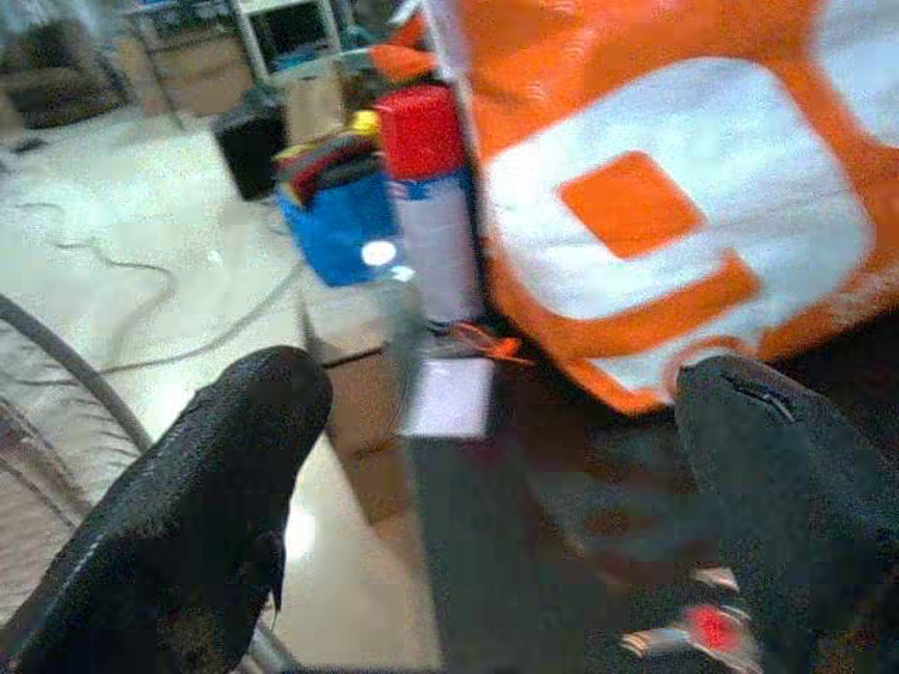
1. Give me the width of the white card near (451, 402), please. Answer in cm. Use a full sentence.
To grasp the white card near (451, 402), the gripper must open about 6.6cm.
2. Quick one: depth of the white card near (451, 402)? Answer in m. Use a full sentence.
The z-distance from the camera to the white card near (451, 402) is 0.439m.
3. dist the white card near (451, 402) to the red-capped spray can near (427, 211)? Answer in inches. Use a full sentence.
The distance of the white card near (451, 402) from the red-capped spray can near (427, 211) is about 5.8in.
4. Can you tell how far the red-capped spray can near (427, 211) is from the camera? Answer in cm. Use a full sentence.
The z-distance from the camera to the red-capped spray can near (427, 211) is 43.3cm.
